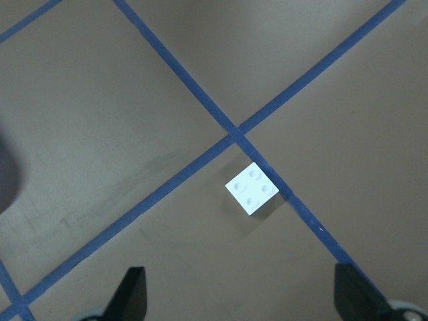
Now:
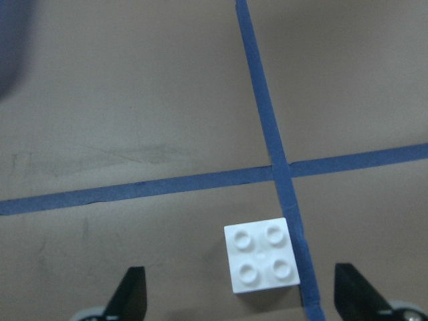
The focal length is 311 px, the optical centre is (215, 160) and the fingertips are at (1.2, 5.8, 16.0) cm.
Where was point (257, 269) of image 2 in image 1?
[255, 197]
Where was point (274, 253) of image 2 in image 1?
[259, 184]
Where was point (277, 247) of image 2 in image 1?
[258, 179]
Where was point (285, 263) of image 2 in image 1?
[267, 185]
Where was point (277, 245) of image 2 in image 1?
[258, 179]
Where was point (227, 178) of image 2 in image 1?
[207, 156]
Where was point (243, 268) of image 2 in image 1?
[248, 200]
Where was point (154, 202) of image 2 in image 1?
[174, 195]
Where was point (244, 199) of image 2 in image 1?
[225, 163]
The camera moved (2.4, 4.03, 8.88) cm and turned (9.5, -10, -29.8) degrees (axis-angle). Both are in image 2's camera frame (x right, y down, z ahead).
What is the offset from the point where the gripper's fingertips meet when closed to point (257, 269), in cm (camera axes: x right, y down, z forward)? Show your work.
Same point in image 1: (255, 197)
Lens distortion: small
With the camera's turn undone = (255, 197) rotated by (-9.5, 10, 29.8) degrees = (273, 282)
Shift in x = 273 - 257 = 16 px
Pixels from centre = 273 - 215 = 58 px
Depth = (focal length * move right - pixels from centre * move ahead) / shift = (311 * 2.4 - 58 * 8.88) / 16 = (746.4 - 515.04) / 16 = 231.36 / 16 = 14.5 cm
Right of the camera = (x - centre x) * depth / focal length = (257 - 215) * 14.5 / 311 = 2.0 cm
Down from the camera = (y - centre y) * depth / focal length = (269 - 160) * 14.5 / 311 = 5.1 cm
Offset = (right, down, depth) - fingertips = (2.0, 5.1, 14.5) - (1.2, 5.8, 16.0) = (0.8, -0.7, -1.5) cm
Between the fingers? yes
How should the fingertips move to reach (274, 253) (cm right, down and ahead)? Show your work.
Same point in image 1: (259, 184)
Lens distortion: small
With the camera's turn undone = (259, 184) rotated by (-9.5, 10, 29.8) degrees = (283, 271)
Shift in y = 271 - 253 = 18 px
Pixels from centre = 271 - 160 = 111 px
Depth = (focal length * move down - pixels from centre * move ahead) / shift = (311 * 4.03 - 111 * 8.88) / 18 = (1253.33 - 985.68) / 18 = 267.65 / 18 = 14.9 cm
Right of the camera = (x - centre x) * depth / focal length = (274 - 215) * 14.9 / 311 = 2.8 cm
Down from the camera = (y - centre y) * depth / focal length = (253 - 160) * 14.9 / 311 = 4.5 cm
Offset = (right, down, depth) - fingertips = (2.8, 4.5, 14.9) - (1.2, 5.8, 16.0) = (1.6, -1.3, -1.1) cm
Between the fingers? maybe
